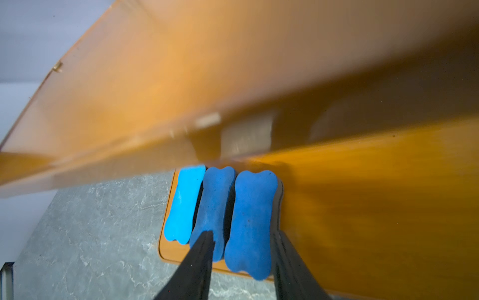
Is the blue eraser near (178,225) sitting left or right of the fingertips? left
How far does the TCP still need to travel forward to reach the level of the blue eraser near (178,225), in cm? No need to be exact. 5 cm
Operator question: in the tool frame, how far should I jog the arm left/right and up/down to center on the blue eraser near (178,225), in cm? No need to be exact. 6 cm left, 4 cm down
